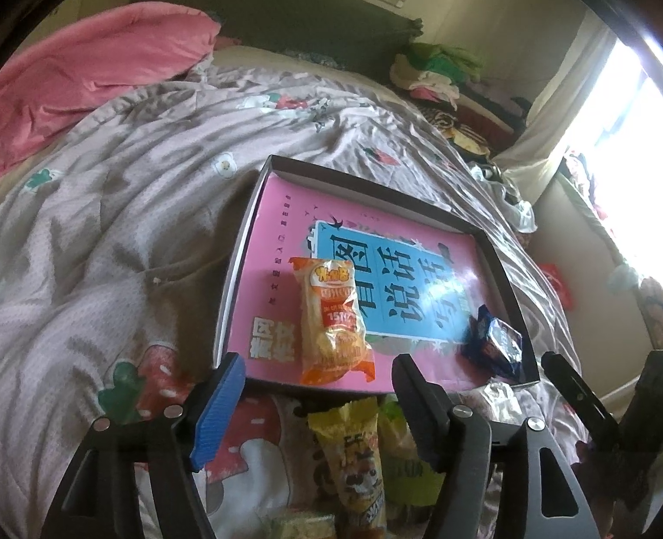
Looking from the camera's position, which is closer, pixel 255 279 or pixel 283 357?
pixel 283 357

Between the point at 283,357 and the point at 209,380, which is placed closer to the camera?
the point at 209,380

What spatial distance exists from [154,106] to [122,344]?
39.6 centimetres

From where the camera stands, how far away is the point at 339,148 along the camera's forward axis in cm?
39.9

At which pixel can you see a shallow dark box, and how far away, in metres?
(369,186), 0.298 metres

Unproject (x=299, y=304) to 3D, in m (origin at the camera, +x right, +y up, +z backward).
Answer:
(-0.024, -0.026, -0.197)

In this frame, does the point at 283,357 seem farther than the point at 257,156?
No

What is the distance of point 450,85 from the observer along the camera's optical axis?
4.128ft

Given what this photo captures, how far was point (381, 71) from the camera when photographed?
1.518 metres

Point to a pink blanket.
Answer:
[79, 73]

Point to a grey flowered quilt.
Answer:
[109, 234]

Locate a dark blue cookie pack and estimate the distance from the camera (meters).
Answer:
(496, 342), 0.215 meters

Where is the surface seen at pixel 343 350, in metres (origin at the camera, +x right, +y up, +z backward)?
(0.007, -0.048, -0.156)

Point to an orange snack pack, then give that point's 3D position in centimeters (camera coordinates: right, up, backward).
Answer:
(333, 321), at (0.1, -3.2, -16.5)

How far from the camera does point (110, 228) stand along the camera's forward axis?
6.20 inches

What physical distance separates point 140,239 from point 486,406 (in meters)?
0.270

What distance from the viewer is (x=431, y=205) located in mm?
319

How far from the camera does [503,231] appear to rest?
452mm

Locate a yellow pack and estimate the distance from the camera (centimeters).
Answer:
(357, 460), 11.8 centimeters

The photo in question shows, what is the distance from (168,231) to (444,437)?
223 mm

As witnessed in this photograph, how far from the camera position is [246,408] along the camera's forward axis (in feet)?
0.422

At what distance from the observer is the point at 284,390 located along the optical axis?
133 millimetres

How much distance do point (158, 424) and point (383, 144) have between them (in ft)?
1.877
